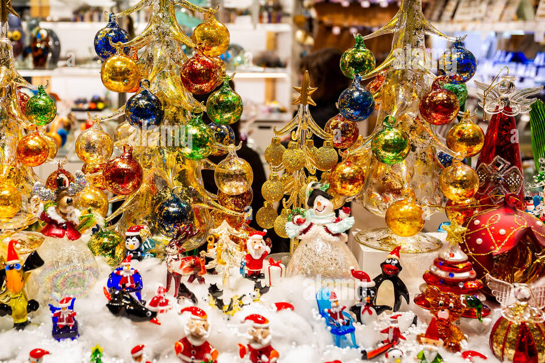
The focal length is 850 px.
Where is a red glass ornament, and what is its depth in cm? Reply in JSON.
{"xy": [122, 172], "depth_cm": 78.1}
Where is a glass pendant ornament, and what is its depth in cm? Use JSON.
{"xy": [172, 213], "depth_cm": 78.2}
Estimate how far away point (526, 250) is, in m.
0.744
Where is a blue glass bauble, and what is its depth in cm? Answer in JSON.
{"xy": [144, 108], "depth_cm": 76.6}
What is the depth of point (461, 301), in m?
0.707
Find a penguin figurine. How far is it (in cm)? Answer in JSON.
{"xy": [393, 277], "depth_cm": 73.8}
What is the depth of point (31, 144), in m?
0.798
